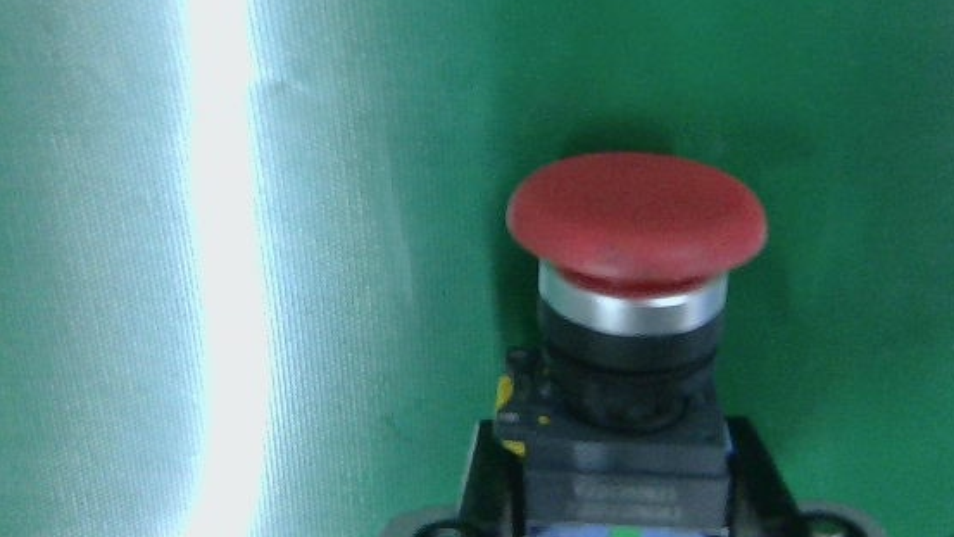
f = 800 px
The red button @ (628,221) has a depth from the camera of 0.13 metres.
